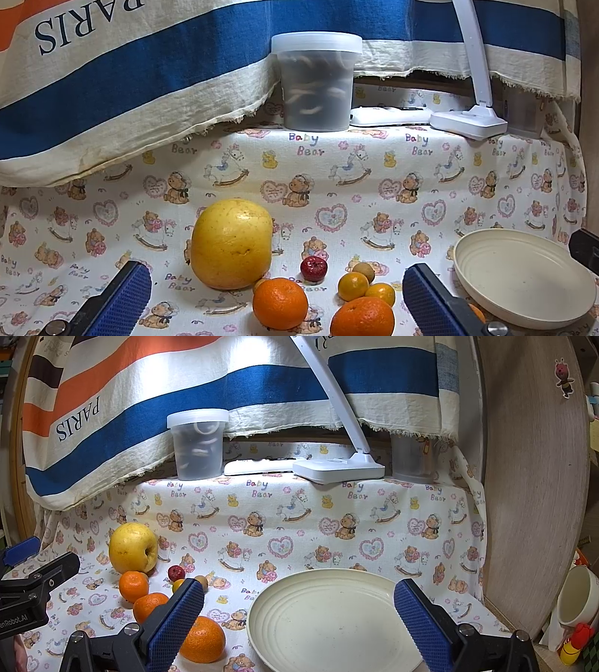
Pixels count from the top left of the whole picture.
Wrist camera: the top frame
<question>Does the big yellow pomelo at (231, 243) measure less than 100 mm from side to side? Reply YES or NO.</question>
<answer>YES</answer>
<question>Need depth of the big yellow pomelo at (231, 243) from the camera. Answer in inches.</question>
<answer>9.6 in</answer>
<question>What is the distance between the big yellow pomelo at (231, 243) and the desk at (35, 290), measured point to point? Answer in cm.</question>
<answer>27.0 cm</answer>
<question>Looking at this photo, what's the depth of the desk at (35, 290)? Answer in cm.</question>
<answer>25.4 cm</answer>
